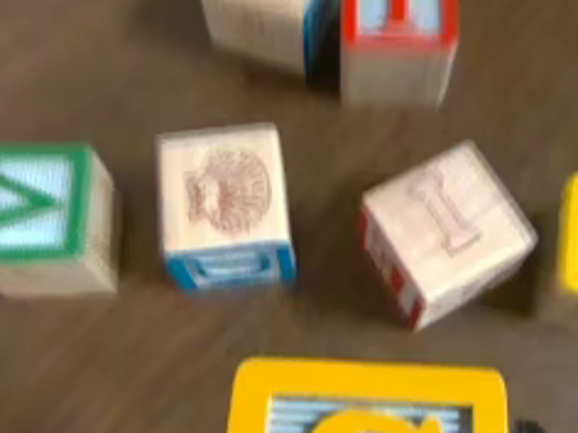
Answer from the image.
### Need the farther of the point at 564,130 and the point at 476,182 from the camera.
The point at 564,130

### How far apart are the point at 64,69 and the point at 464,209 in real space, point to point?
Approx. 13.1 cm

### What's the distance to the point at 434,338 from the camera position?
Approx. 20.8 cm

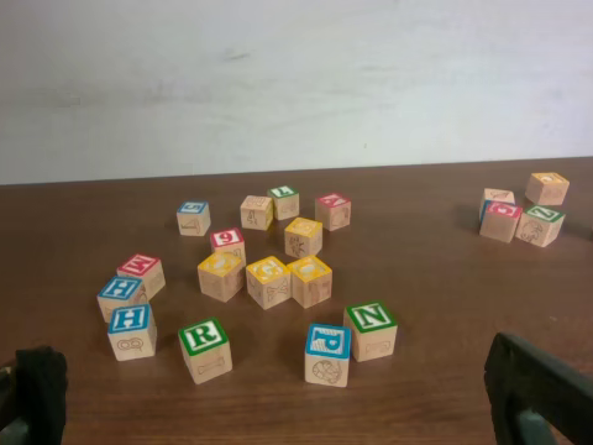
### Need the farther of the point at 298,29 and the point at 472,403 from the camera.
The point at 298,29

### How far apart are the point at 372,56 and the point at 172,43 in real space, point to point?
Approx. 26.9 cm

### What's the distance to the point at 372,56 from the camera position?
Approx. 55.0 cm

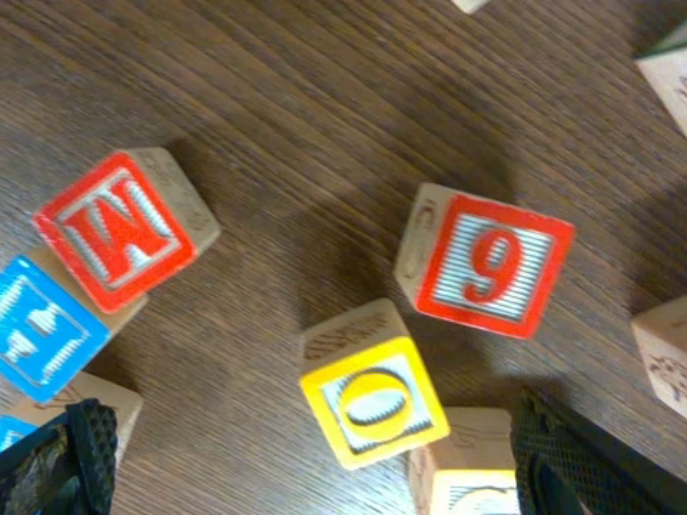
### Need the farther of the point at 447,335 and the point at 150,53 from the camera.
The point at 447,335

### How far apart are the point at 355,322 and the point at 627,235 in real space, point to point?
Approx. 8.5 cm

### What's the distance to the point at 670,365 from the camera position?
Approx. 13.9 cm

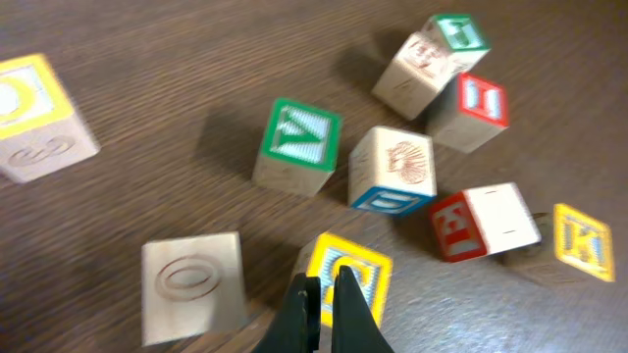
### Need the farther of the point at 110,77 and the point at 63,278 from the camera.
The point at 110,77

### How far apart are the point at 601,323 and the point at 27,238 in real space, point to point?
Approx. 27.9 cm

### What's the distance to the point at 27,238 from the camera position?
Approx. 12.1 cm

